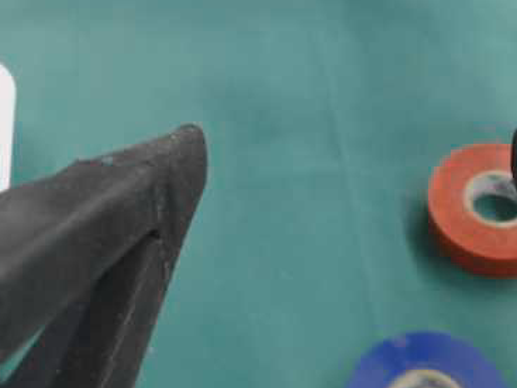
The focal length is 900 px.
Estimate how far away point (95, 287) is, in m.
0.138
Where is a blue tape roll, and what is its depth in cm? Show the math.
Location: (412, 361)
Opposite edges: (353, 376), (499, 372)
Size in the image = √((499 - 353)² + (376 - 372)²) = 146 px
Physical size ≈ 6.6 cm
Depth = focal length × physical size / size in the image = 900 × 6.6 / 146 = 40.7 cm
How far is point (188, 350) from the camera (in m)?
0.433
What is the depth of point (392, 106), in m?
0.535
